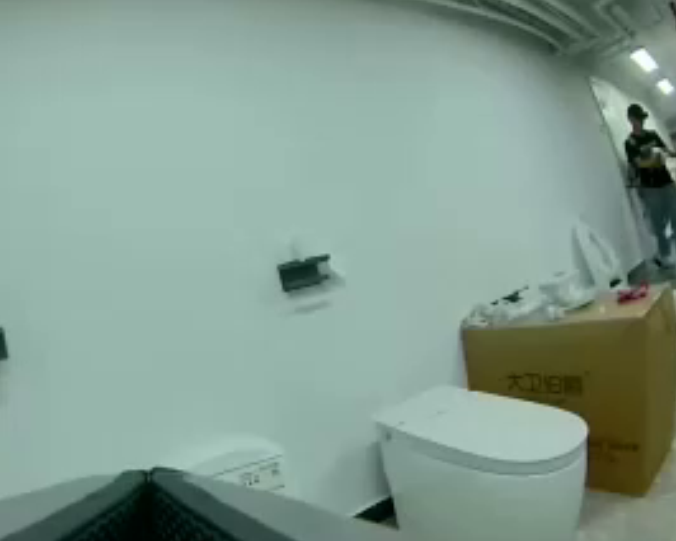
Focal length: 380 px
* **farther from lens, the point at (x=123, y=26) or the point at (x=64, y=445):** The point at (x=123, y=26).
* **larger camera distance the point at (x=311, y=207) or the point at (x=217, y=270):** The point at (x=311, y=207).
* **lens-to-point at (x=3, y=57) distance:** 2.9 ft.
